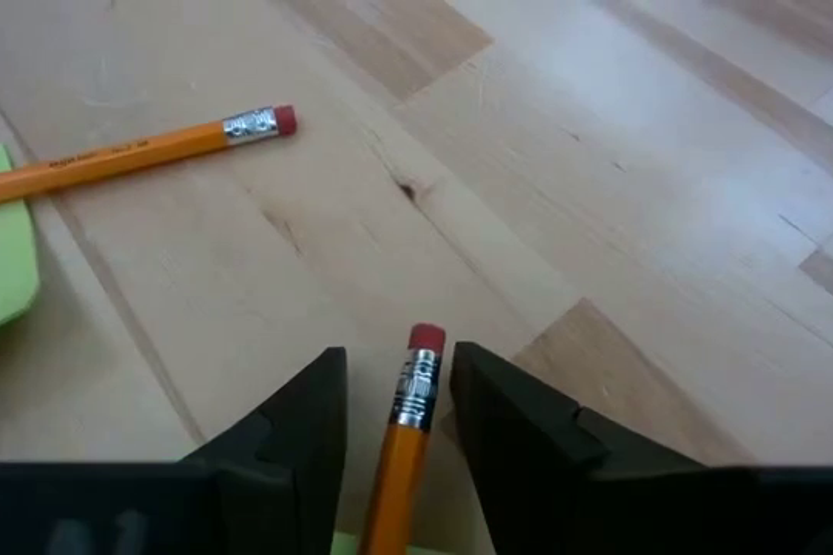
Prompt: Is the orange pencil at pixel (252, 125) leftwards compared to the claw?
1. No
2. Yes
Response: 2

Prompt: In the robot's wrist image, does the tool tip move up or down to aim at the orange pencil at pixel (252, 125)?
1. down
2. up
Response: 2

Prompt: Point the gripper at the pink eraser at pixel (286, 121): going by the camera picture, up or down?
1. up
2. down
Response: 1

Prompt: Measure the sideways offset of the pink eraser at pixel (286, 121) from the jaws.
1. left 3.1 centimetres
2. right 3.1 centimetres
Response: 1

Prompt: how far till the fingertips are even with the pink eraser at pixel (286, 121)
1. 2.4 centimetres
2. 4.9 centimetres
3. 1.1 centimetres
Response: 2

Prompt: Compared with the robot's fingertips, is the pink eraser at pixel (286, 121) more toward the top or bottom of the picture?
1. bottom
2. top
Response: 2

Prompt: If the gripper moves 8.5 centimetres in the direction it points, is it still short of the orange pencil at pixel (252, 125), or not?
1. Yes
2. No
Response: 2

